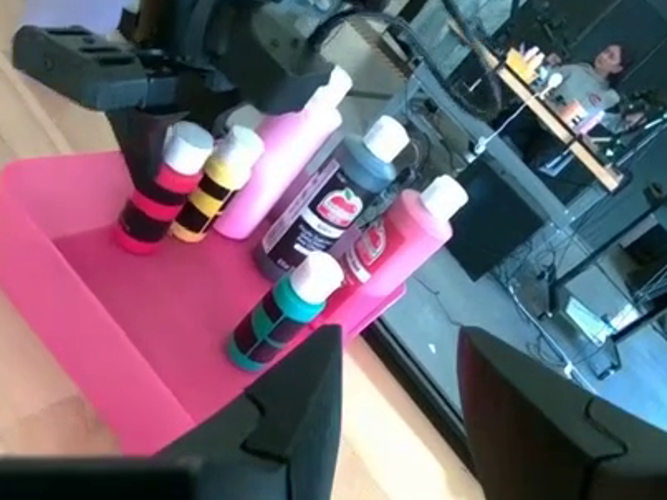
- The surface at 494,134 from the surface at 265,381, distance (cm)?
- 299.0 centimeters
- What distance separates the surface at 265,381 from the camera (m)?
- 0.079 meters
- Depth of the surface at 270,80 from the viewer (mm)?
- 293 millimeters
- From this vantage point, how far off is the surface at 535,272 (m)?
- 3.284 meters
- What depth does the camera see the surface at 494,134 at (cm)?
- 286.5 centimeters
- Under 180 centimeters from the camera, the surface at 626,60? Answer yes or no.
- no
